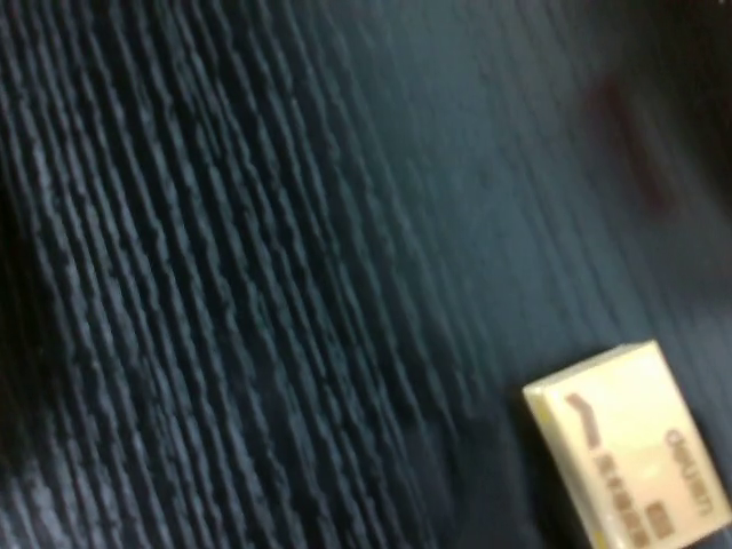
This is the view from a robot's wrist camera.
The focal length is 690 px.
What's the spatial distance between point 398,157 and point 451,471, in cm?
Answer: Approximately 5.9 cm.
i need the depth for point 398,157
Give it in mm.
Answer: Approximately 132 mm.
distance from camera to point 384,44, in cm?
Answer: Approximately 13.4 cm.
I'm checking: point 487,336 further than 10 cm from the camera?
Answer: Yes.
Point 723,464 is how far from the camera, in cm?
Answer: Approximately 13.2 cm.
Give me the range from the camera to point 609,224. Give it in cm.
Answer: Approximately 13.6 cm.
